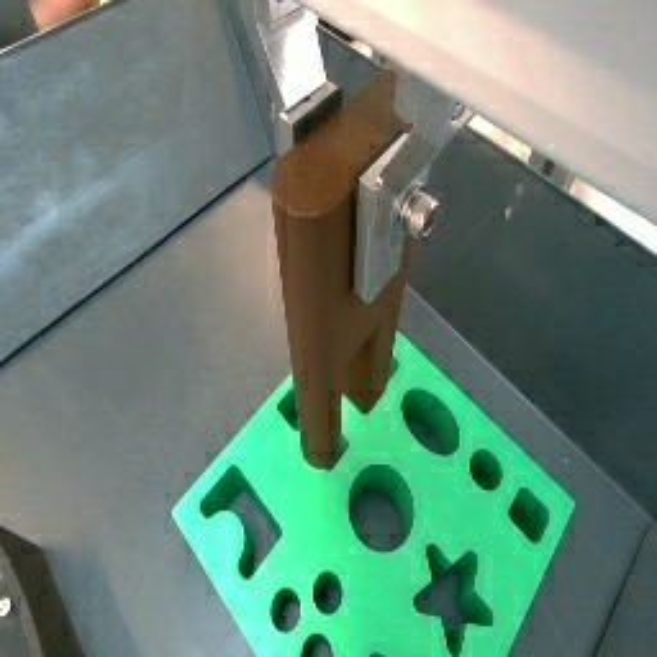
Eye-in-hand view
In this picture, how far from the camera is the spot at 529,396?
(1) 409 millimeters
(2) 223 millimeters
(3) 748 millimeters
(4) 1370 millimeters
(1) 409 millimeters
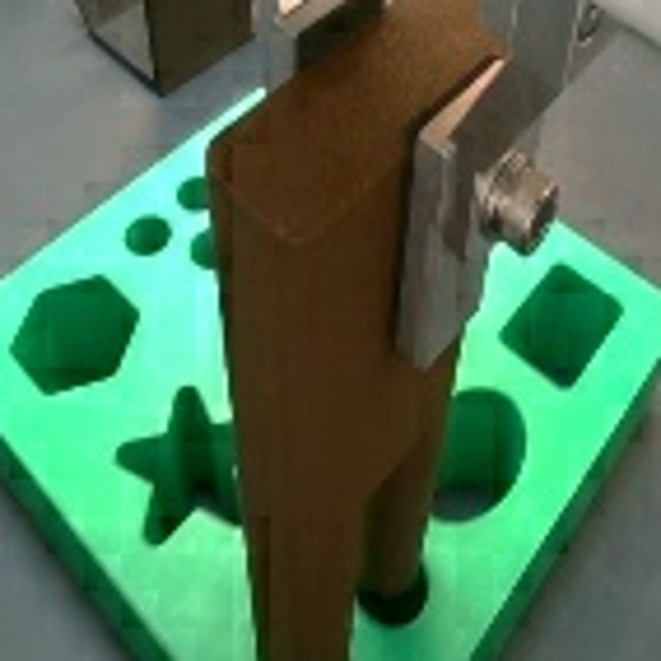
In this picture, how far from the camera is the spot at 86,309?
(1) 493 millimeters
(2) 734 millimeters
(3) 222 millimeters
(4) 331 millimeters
(4) 331 millimeters
